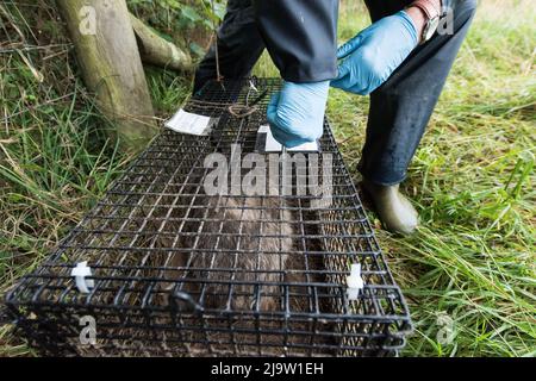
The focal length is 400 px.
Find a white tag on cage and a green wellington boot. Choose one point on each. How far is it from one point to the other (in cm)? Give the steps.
White tag on cage: pixel (279, 148), depth ~ 71.6 cm
Green wellington boot: pixel (392, 207), depth ~ 81.7 cm
Offset in the image plane ~ 25.6 cm
Depth offset = 81.7 - 71.6 = 10.1 cm
Straight-line distance = sqrt(offset in the image plane**2 + depth offset**2) = sqrt(25.6**2 + 10.1**2) = 27.5 cm
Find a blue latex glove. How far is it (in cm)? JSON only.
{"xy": [375, 54], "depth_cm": 64.4}
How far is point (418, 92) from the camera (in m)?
0.758
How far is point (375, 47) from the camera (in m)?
0.646
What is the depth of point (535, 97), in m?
1.151
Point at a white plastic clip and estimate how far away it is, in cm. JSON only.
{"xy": [355, 282], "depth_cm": 41.8}
